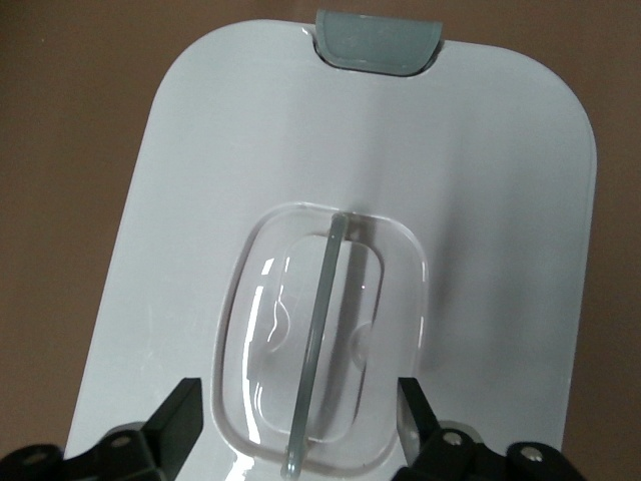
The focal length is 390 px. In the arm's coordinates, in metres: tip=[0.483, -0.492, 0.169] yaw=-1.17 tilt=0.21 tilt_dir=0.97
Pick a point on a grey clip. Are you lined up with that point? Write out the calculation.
Grey clip: at (397, 47)
Spot straight below the gripper: (312, 370)
Offset right in the picture ≈ 0.051 m
Offset up in the picture ≈ 0.187 m
Picture right, in the arm's axes = (cos(yaw), sin(yaw)) = (cos(-1.17), sin(-1.17)) = (0.390, -0.921)
Picture up, in the arm's axes = (-sin(yaw), cos(yaw)) = (0.921, 0.390)
Move = offset right × picture right + offset up × picture up = 0.051 × (0.390, -0.921) + 0.187 × (0.921, 0.390) = (0.192, 0.026) m
Goal = tip + move = (0.483, -0.492) + (0.192, 0.026) = (0.675, -0.466) m
Distance to move = √(0.192² + 0.026²) = 0.194 m
Lined up (within 0.02 m)? 0.194 ≥ 0.02, so no
